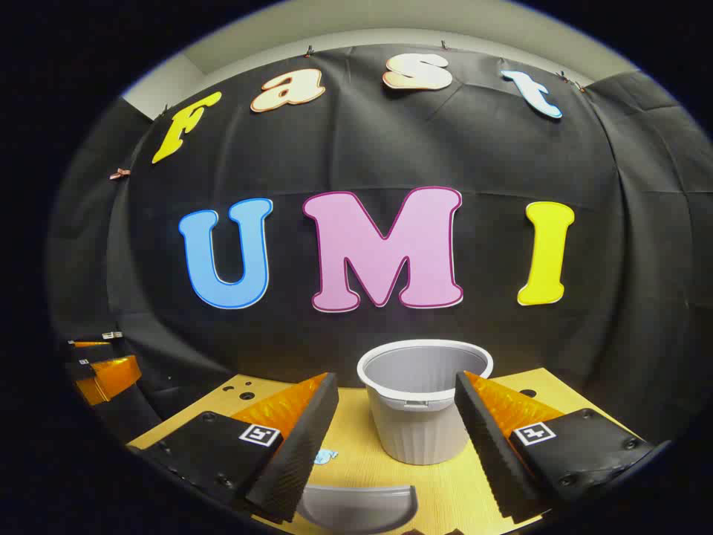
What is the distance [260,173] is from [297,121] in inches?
7.56

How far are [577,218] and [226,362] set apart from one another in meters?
1.214

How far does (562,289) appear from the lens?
45.5 cm

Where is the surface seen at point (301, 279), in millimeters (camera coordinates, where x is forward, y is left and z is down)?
(571, 136, 33)

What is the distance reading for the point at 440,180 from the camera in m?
0.486

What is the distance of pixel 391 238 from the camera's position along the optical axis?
1.694 ft

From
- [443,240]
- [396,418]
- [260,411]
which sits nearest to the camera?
[260,411]

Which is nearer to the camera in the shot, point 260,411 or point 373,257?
point 260,411

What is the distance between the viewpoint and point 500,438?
0.182 feet

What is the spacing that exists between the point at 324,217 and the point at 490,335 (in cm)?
52.6

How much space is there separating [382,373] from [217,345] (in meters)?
0.585

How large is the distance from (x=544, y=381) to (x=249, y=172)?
1.053 meters

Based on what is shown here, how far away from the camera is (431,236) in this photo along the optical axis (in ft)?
1.643

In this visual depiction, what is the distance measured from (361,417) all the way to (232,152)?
0.889 metres

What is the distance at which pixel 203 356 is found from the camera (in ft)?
2.218

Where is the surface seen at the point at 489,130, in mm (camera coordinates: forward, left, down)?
(442, -322, -408)

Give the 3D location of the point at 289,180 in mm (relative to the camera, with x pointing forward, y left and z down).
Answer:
(545, 175, -243)

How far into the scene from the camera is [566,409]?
28.0 centimetres

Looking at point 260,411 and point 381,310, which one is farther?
point 381,310

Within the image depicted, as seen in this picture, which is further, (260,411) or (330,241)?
(330,241)

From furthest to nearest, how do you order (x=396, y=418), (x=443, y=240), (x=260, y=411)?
(x=443, y=240) > (x=396, y=418) > (x=260, y=411)

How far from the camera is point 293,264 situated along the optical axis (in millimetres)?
569

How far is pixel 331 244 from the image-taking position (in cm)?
54.1
